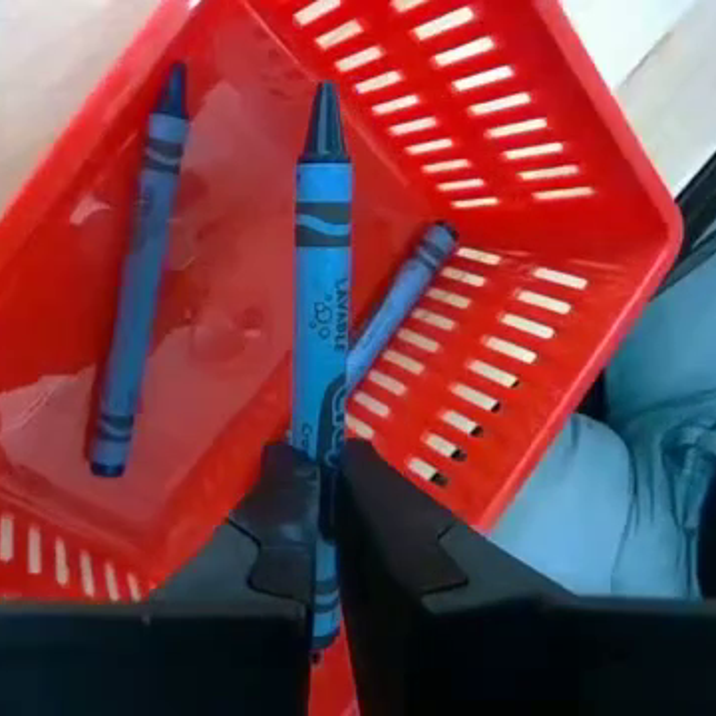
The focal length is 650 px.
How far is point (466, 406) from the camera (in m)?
0.151
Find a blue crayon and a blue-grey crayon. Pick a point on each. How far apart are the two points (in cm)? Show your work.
Blue crayon: at (170, 120), depth ≈ 13.3 cm
Blue-grey crayon: at (325, 170), depth ≈ 9.3 cm
Difference in the image plane ≈ 3.6 cm
Depth difference = 13.3 − 9.3 = 4.0 cm
Straight-line distance = √(difference in the image plane² + depth difference²) = √(3.6² + 4.0²) = 5.4 cm
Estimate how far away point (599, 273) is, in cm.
14.5
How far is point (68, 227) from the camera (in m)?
0.138
